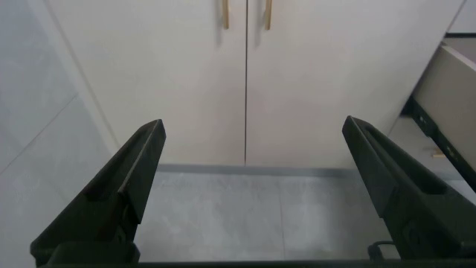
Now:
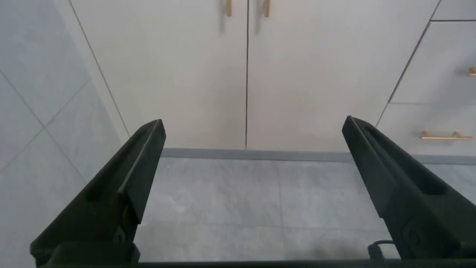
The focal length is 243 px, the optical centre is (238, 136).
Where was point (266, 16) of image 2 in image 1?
[267, 28]
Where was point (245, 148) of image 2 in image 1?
[244, 164]
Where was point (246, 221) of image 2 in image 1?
[245, 243]
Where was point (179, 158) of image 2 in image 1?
[175, 173]
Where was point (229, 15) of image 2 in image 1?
[226, 27]
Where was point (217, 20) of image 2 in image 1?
[213, 32]
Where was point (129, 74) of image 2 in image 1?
[118, 89]
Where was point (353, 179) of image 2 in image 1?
[359, 196]
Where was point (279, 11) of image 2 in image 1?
[281, 23]
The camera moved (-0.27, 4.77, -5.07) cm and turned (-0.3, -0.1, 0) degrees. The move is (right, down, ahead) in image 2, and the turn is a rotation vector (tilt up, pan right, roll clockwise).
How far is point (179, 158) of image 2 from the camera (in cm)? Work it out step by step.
In image 1: (175, 173)
Lens distortion: small
With the camera's turn undone = (175, 173) rotated by (0.3, 0.1, 0) degrees = (176, 172)
Parallax in y = 172 − 158 = 14 px
Pixels from centre = 172 − 136 = 36 px
Depth = (focal length × move down − pixels from centre × move ahead) ÷ parallax = (243 × 4.77 − 36 × (-5.07)) ÷ 14 = (1159.11 − (-182.52)) ÷ 14 = 1341.63 ÷ 14 = 95.8 cm
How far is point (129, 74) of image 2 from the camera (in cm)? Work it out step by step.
In image 1: (118, 89)
Lens distortion: small
With the camera's turn undone = (118, 89) rotated by (0.3, 0.1, 0) degrees = (118, 88)
Parallax in y = 88 − 74 = 14 px
Pixels from centre = 88 − 136 = -48 px
Depth = (focal length × move down − pixels from centre × move ahead) ÷ parallax = (243 × 4.77 − (-48) × (-5.07)) ÷ 14 = (1159.11 − 243.36) ÷ 14 = 915.75 ÷ 14 = 65.4 cm
